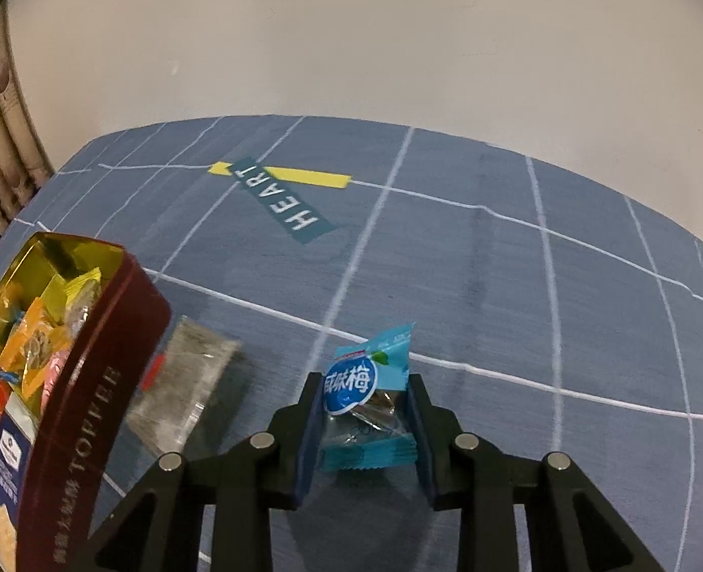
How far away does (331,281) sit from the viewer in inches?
6.71

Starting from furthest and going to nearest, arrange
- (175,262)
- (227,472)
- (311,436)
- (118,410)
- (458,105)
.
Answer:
1. (458,105)
2. (175,262)
3. (118,410)
4. (311,436)
5. (227,472)

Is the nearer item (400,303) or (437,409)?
(437,409)

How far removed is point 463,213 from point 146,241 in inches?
9.41

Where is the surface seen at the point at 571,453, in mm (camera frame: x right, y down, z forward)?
(103, 78, 103)

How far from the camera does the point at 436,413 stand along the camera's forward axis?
8.6 cm

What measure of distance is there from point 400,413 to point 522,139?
11.55 inches

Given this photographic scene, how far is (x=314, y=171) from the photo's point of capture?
242 millimetres

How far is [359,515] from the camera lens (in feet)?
0.32

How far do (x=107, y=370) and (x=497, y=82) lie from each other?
36.2 centimetres

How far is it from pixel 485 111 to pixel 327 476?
0.32 metres

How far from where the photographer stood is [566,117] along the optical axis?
21.5cm

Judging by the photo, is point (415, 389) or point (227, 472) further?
point (415, 389)

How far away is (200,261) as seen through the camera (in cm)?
18.5

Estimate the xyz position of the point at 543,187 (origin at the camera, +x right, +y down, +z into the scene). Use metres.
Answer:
(0.170, -0.090, 0.229)

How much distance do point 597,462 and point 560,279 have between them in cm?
11.5

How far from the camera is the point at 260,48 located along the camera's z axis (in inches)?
10.49

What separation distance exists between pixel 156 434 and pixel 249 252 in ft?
0.40

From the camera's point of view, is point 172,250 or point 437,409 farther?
point 172,250

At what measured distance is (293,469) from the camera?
0.07 metres

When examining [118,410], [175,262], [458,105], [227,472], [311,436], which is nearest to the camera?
[227,472]

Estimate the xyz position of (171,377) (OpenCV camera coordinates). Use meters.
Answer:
(-0.075, 0.037, 0.109)

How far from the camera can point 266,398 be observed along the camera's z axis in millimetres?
130
